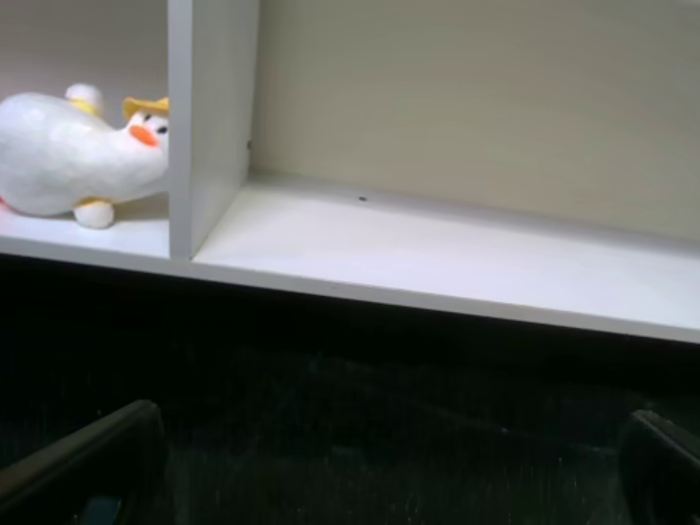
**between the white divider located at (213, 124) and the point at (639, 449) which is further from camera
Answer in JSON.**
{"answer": "white divider located at (213, 124)"}

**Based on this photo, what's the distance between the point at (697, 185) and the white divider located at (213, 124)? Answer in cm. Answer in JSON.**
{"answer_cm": 46.7}

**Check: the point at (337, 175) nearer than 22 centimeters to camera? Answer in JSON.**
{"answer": false}

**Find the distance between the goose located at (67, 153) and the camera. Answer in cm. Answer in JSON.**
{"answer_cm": 29.3}

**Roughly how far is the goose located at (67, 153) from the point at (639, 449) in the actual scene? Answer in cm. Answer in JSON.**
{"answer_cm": 31.7}

